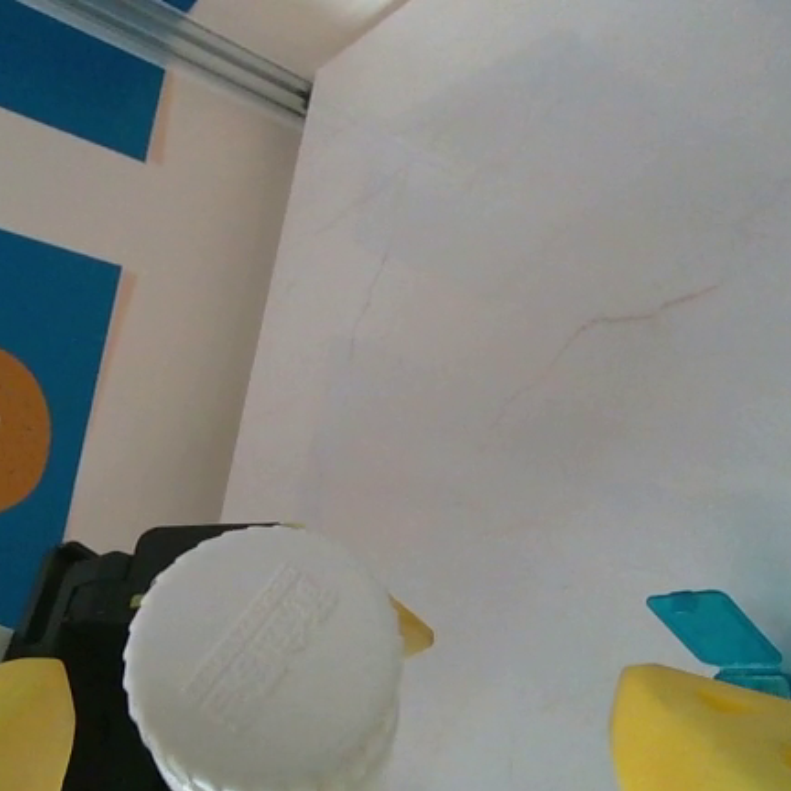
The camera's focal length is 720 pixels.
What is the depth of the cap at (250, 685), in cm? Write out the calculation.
Physical span ≈ 3.8 cm
Edge pixels: (125, 685), (398, 685)
Span in pixels = 398 - 125 = 273 px
Depth = focal length × physical span / span in pixels = 720 × 3.8 / 273 = 10.0 cm
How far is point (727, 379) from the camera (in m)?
0.291
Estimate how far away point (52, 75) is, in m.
0.674
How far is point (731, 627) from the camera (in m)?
0.229
